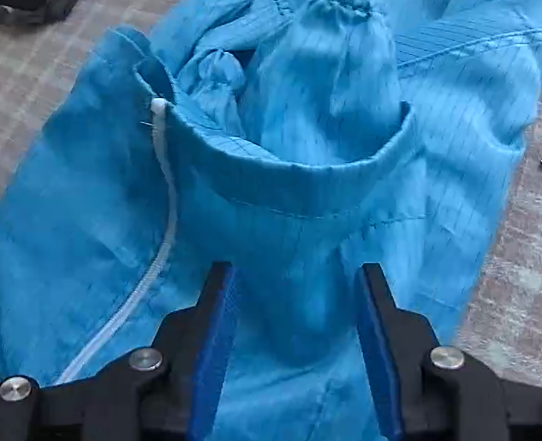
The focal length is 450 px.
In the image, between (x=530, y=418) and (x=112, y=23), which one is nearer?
(x=530, y=418)

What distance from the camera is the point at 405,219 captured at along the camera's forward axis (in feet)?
0.603

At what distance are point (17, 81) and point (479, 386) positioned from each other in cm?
42.8

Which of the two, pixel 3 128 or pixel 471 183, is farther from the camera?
pixel 3 128

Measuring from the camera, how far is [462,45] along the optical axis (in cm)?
20.4

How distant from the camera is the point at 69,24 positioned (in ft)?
1.185

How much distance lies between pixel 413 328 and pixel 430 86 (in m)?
0.151

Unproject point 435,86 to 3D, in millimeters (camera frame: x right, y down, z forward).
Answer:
(83, -66, 205)

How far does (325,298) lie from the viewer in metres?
0.187

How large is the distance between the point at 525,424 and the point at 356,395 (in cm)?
11.8

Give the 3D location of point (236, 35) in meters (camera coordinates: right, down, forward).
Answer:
(-0.021, -0.109, 0.247)

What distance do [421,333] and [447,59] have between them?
16.6 centimetres

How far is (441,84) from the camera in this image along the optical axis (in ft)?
0.672

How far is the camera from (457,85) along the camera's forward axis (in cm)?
20.3

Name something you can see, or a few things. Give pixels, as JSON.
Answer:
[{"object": "bright blue striped coat", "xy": [366, 10]}, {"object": "white zipper", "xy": [169, 222]}]

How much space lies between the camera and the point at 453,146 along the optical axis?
19.4cm

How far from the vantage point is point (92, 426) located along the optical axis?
0.069m

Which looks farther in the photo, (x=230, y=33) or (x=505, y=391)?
(x=230, y=33)
